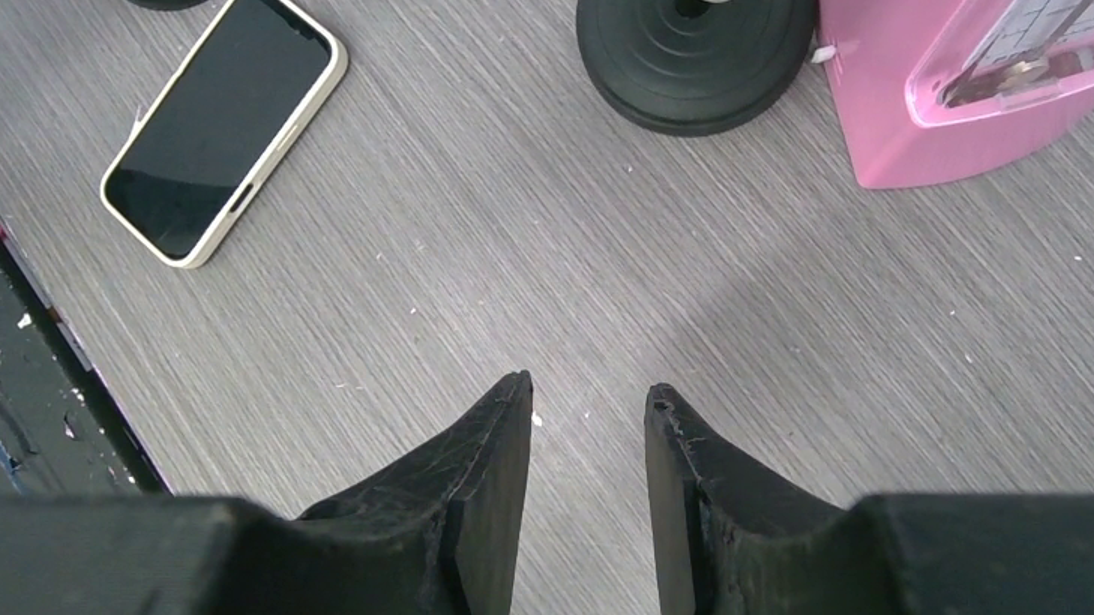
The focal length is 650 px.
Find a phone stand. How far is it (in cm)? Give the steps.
Location: (694, 24)
Opposite edges: (580, 47), (809, 47)
Apparent size = 809 - 580 = 229 px
Actual size: about 10.8 cm
Distance = focal length * actual size / apparent size = 650 * 10.8 / 229 = 30.7 cm
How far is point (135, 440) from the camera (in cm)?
36.5
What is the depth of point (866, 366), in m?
0.30
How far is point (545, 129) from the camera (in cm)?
32.8
